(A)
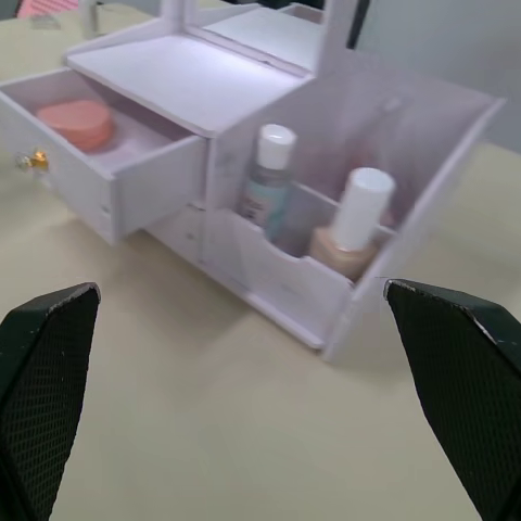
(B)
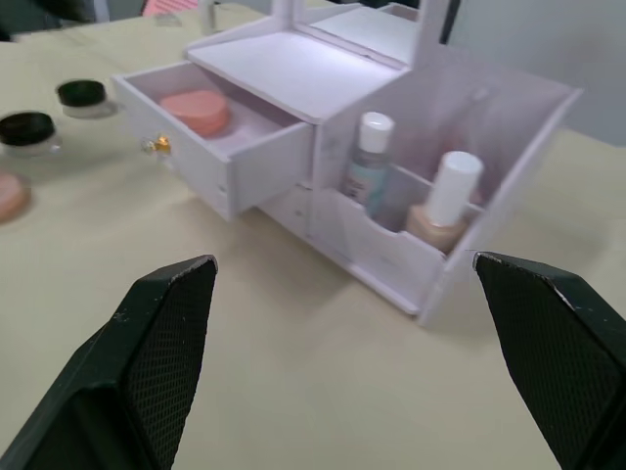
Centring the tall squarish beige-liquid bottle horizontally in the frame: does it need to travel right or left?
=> left
